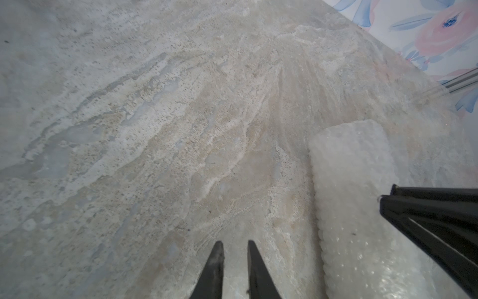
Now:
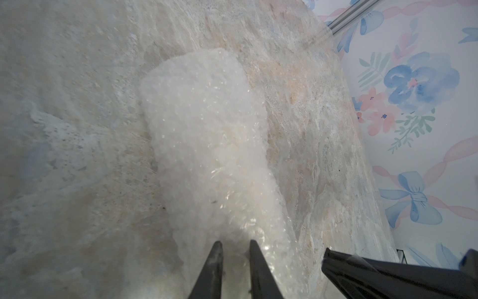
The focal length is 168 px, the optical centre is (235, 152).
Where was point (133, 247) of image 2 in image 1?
[309, 233]
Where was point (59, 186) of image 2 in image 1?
[283, 185]
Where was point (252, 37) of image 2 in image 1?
[373, 103]
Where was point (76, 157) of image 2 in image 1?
[289, 172]
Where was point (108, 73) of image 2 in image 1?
[300, 128]
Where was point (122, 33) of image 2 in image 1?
[305, 105]
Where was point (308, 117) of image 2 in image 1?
[423, 175]
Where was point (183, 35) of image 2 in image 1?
[331, 104]
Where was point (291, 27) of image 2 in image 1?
[405, 91]
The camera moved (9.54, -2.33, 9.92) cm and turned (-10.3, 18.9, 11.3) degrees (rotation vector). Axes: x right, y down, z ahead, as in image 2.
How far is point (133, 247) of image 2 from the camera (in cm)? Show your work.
Same point in image 1: (309, 233)
Lens distortion: small, but non-square pixels can throw off triangulation
Estimated depth ~ 11.1 cm
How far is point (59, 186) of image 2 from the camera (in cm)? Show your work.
Same point in image 1: (283, 185)
Lens distortion: small
With the camera's turn undone = (283, 185) rotated by (10.3, -18.9, -11.3) degrees = (229, 149)
Disparity in x = 229 - 59 = 170 px
Pixels from centre = 229 - 235 = -6 px
Depth = (focal length * move right - pixels from centre * move ahead) / disparity = (168 * 9.54 - (-6) * 9.92) / 170 = (1602.72 - (-59.52)) / 170 = 1662.24 / 170 = 9.8 cm
